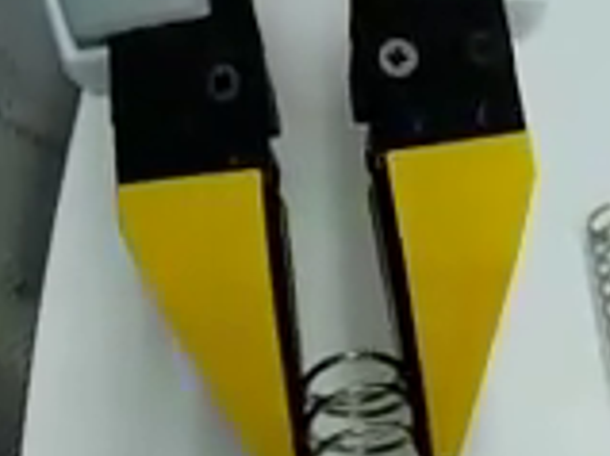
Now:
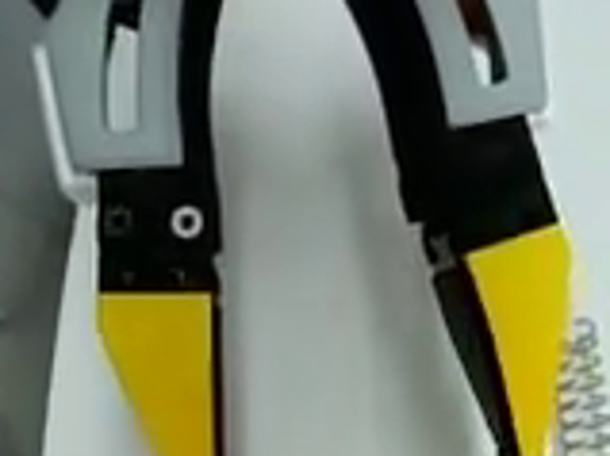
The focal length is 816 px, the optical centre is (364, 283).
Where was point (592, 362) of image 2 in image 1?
out of view
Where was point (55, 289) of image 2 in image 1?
[60, 207]
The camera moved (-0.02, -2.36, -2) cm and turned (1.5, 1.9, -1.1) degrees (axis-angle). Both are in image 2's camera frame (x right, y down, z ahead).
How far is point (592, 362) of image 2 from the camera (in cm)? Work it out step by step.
Match in image 1: out of view, so can't triangulate
Depth by eye ≈ 23.0 cm
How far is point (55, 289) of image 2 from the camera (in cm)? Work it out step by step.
Match in image 1: (60, 207)
Lens distortion: too large to triangulate
Depth by eye ≈ 28.6 cm
